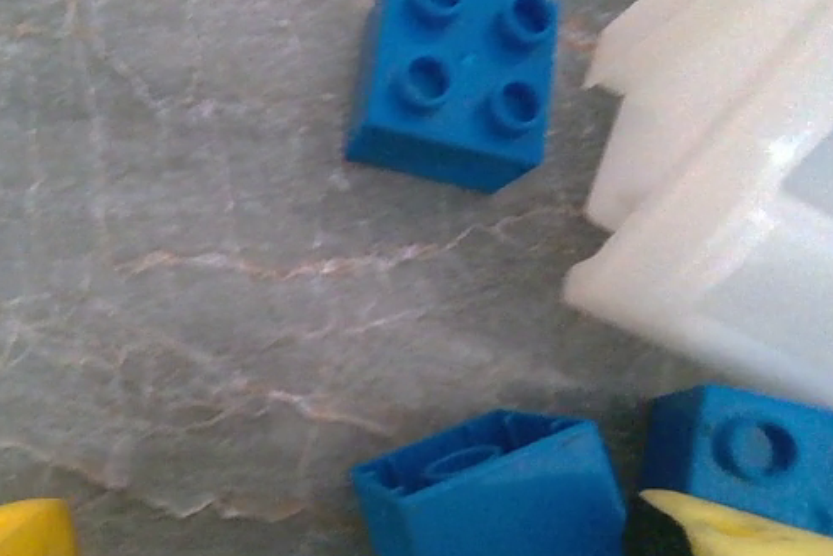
Seen from the camera, in which direction would pushing the blue brick located at x=801, y=465 sideways never bring it nearer to the blue lego located at x=451, y=98: right or left?
right
Which way, left or right in the camera's view, would the blue brick located at x=801, y=465 move if kicked on the side turned away from the blue lego located at x=451, y=98?
left
